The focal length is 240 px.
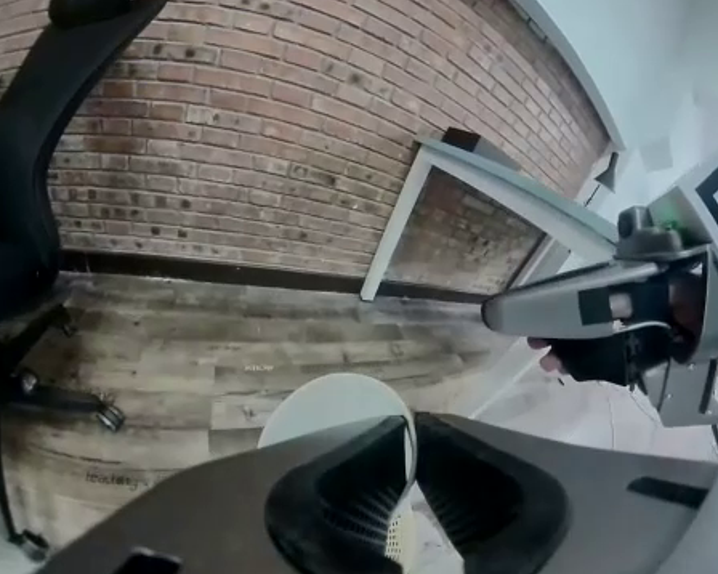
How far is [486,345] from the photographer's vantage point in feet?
3.854

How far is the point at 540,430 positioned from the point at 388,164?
1.292 m

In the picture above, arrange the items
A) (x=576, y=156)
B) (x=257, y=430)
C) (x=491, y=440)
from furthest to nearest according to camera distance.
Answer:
1. (x=576, y=156)
2. (x=257, y=430)
3. (x=491, y=440)

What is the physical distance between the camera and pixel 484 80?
684 millimetres

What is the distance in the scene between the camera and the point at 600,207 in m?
1.007

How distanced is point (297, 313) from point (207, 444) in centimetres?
55.7

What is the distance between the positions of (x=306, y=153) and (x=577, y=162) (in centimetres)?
148.2

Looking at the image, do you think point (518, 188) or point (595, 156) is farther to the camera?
point (595, 156)

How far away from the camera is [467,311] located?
139.9cm

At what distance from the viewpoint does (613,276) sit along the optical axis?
0.080m

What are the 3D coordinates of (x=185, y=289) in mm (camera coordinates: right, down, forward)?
(-676, 5, 873)

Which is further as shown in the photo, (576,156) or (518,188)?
(576,156)

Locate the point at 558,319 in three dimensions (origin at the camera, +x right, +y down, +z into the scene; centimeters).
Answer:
(10.5, 1.7, 10.1)

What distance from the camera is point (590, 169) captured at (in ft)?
3.360

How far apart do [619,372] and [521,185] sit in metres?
0.426

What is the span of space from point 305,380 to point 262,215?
23.14 inches

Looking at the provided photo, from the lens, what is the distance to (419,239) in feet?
3.603

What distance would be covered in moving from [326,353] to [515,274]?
1404 millimetres

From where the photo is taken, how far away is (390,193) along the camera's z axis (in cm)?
92.3

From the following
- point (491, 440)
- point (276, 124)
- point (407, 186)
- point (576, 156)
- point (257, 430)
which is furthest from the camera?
point (576, 156)

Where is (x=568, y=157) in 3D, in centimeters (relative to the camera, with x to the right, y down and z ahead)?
(113.0, -75.5, 95.6)

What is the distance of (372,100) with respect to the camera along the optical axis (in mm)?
694
